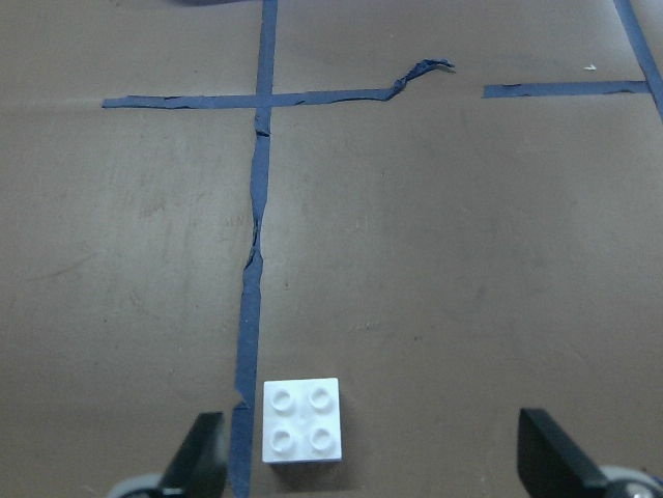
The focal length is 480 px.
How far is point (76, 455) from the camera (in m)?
0.214
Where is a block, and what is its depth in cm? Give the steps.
Location: (300, 409)
Endpoints: (299, 380), (302, 461)
Apparent size = √((302 − 299)² + (461 − 380)²) = 81 px
Real size ≈ 3.1 cm
Depth = focal length × real size / apparent size = 480 × 3.1 / 81 = 18.4 cm
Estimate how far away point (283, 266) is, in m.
0.250
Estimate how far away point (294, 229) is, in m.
0.259
